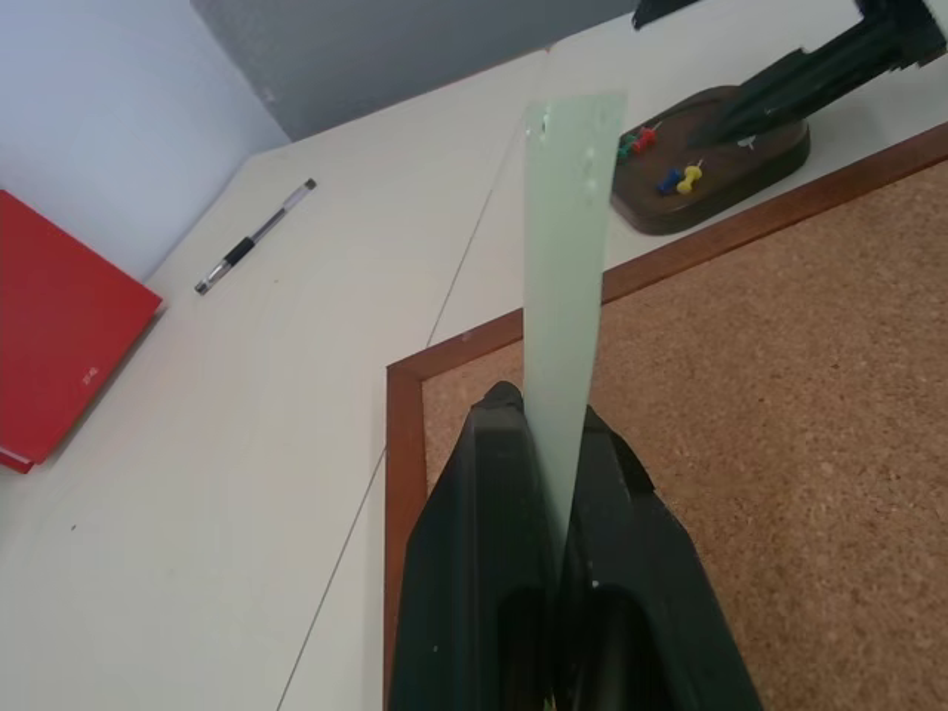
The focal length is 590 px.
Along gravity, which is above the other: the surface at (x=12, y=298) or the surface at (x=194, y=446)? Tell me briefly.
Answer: The one that's higher is the surface at (x=12, y=298).
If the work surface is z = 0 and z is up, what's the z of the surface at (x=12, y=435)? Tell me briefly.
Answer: Relative to the work surface, the height of the surface at (x=12, y=435) is 3.1 centimetres.
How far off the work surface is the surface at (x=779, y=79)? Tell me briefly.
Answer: Measured up from the work surface, the surface at (x=779, y=79) is at 5.2 centimetres.
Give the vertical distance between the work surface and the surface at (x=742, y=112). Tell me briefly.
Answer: Measured up from the work surface, the surface at (x=742, y=112) is at 4.6 centimetres.
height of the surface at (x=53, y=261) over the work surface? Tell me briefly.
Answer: Measured up from the work surface, the surface at (x=53, y=261) is at 8.3 centimetres.
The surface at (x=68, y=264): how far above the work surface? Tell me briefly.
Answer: Measured up from the work surface, the surface at (x=68, y=264) is at 7.5 centimetres.
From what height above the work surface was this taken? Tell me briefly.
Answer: The camera is 17.6 centimetres above the work surface.
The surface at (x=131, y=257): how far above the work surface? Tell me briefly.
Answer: The surface at (x=131, y=257) is 2.5 centimetres above the work surface.
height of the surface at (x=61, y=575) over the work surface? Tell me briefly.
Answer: The surface at (x=61, y=575) is 0.0 centimetres above the work surface.
